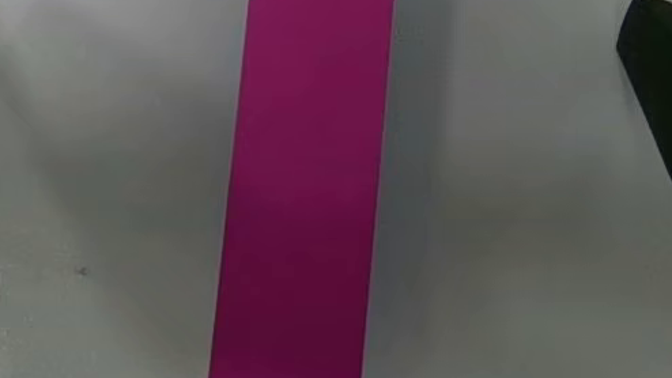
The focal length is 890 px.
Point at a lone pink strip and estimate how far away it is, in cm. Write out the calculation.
Location: (318, 42)
Opposite edges: (243, 45), (391, 58)
Size in the image = sqrt((391 - 243)**2 + (58 - 45)**2) = 149 px
True size ~ 2.0 cm
Distance = focal length * true size / size in the image = 890 * 2.0 / 149 = 11.9 cm
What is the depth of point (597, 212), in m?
0.131
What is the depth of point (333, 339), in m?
0.116
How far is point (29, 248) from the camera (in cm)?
13.6
